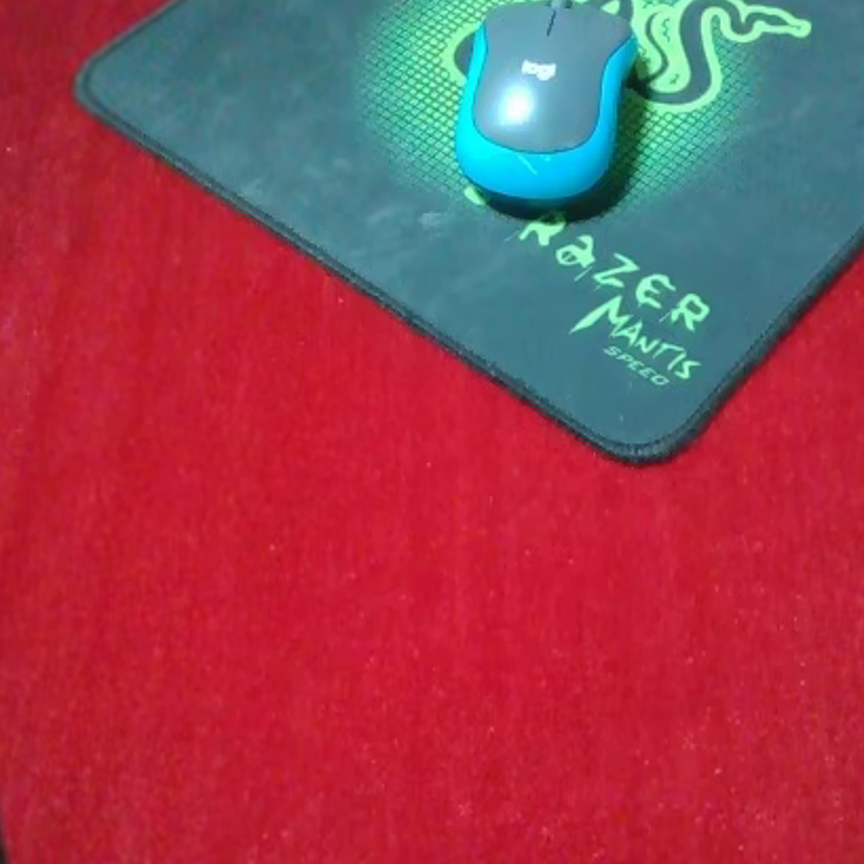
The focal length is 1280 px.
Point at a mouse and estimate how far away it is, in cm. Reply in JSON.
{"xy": [541, 106], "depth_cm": 42.5}
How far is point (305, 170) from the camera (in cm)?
45.7
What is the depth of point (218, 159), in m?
0.461
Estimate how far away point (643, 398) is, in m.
0.405
